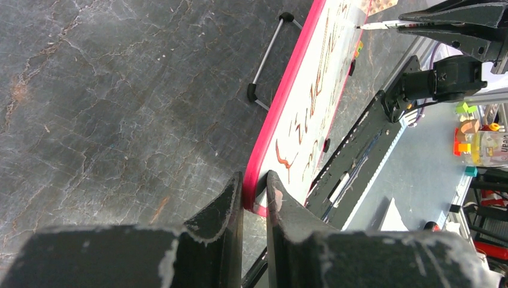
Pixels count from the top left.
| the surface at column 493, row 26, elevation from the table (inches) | 9 |
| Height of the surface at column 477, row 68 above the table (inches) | 6 |
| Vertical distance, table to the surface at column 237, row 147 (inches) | 0 |
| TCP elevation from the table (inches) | 7 |
